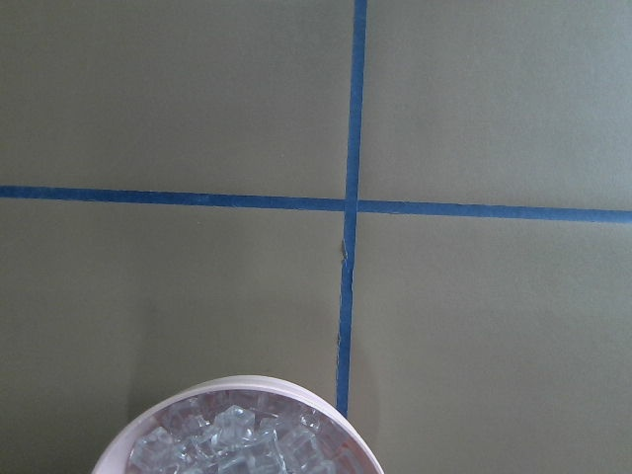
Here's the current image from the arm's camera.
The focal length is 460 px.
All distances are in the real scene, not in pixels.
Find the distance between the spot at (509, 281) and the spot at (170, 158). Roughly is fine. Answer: In the real scene, the spot at (509, 281) and the spot at (170, 158) are separated by 12 in, point to point.
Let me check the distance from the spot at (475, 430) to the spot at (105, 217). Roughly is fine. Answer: The real-world distance between the spot at (475, 430) and the spot at (105, 217) is approximately 14 in.
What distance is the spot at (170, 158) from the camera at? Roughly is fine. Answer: The estimated depth of the spot at (170, 158) from the camera is 15 in.
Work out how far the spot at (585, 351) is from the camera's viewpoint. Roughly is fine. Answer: The spot at (585, 351) sits 15 in from the camera.
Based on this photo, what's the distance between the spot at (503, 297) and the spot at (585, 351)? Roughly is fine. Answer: Measured point to point, the spot at (503, 297) and the spot at (585, 351) are 3 in apart.
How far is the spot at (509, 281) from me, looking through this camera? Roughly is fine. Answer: In this image, the depth of the spot at (509, 281) is roughly 15 in.
